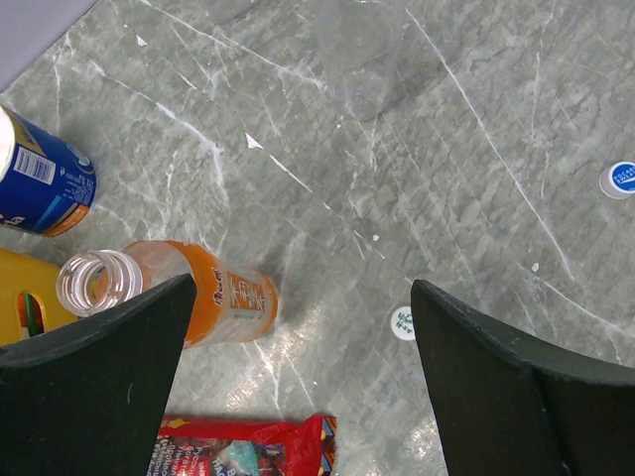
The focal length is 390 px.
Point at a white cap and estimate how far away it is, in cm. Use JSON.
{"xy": [402, 326], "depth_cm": 33.6}
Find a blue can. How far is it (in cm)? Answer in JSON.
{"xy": [47, 178], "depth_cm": 35.5}
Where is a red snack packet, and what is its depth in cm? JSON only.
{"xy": [192, 446], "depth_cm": 31.7}
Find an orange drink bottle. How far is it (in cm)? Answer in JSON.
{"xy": [234, 309], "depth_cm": 24.5}
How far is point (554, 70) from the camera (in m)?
0.38
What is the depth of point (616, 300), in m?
0.33
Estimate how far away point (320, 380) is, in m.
0.35
